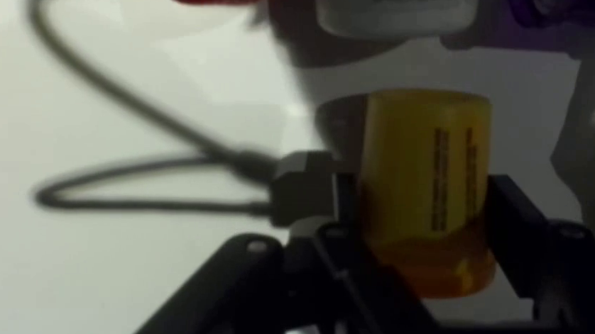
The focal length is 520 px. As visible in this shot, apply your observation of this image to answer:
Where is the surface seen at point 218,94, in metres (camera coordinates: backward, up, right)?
(-0.189, 0.026, -0.029)

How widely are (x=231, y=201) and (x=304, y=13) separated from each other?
8.0 centimetres

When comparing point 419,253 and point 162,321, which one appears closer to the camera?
point 162,321

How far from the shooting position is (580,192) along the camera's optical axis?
20.7 cm

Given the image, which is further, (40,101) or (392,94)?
(40,101)

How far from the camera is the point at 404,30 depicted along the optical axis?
13.2 centimetres

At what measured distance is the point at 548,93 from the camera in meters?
0.188

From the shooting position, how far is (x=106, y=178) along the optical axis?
206 millimetres

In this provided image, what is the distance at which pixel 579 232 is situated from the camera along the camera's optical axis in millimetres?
124

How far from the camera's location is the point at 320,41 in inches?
7.08

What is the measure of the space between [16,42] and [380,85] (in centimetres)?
12.6

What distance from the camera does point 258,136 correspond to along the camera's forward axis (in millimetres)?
197

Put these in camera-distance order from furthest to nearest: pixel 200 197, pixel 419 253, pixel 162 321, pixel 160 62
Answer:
pixel 200 197
pixel 160 62
pixel 419 253
pixel 162 321

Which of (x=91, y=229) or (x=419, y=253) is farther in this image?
(x=91, y=229)

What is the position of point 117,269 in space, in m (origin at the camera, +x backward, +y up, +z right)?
(-0.226, -0.043, -0.075)

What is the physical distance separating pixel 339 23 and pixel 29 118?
0.124m

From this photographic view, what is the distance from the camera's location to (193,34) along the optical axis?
17.9 centimetres

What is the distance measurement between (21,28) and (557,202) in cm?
21.1

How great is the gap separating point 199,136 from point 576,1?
5.22 inches

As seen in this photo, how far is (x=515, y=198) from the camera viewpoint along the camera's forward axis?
0.144m

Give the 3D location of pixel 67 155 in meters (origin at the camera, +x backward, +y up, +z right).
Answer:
(-0.201, 0.005, -0.086)

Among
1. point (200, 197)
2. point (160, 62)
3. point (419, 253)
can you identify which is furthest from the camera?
point (200, 197)

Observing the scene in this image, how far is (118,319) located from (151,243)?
44mm
